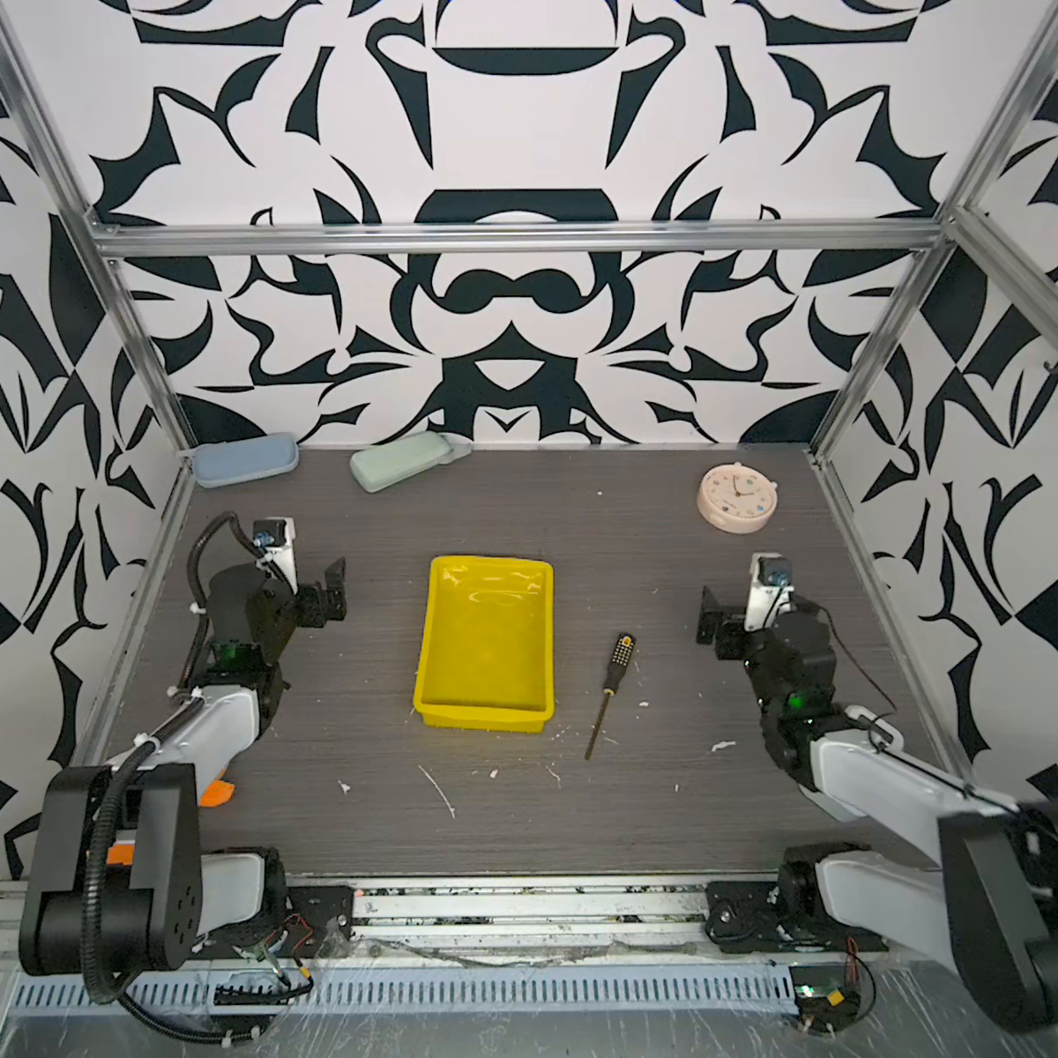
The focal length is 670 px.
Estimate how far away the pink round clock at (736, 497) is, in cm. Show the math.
Physical span ≈ 12.9 cm
Opposite edges: (700, 479), (773, 515)
Span in pixels = √((773 - 700)² + (515 - 479)²) = 81 px
Distance from the camera = focal length · physical span / span in pixels = 670 · 12.9 / 81 = 106.7 cm
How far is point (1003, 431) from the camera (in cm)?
85.0
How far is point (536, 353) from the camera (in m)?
1.121
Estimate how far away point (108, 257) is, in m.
0.964
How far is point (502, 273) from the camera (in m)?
1.025
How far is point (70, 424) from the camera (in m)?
0.934
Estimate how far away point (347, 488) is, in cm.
116.6
